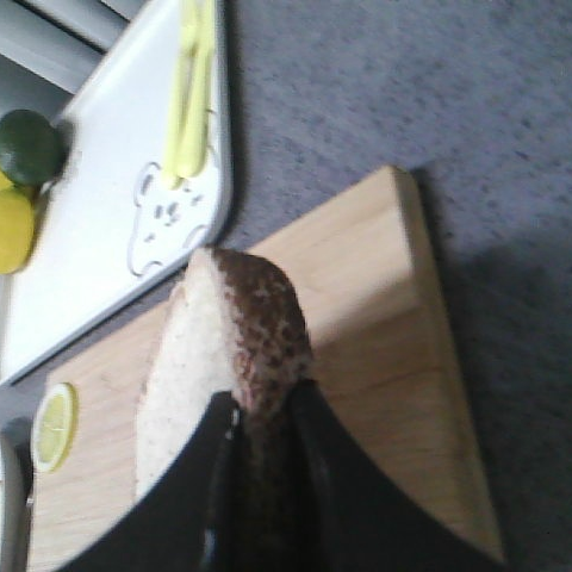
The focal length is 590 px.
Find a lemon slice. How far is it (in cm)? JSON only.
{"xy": [55, 422], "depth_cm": 39.7}
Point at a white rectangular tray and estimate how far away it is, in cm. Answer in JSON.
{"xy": [116, 232], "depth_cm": 45.7}
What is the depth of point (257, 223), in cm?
32.4
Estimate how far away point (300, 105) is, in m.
0.32
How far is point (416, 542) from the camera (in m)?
0.06
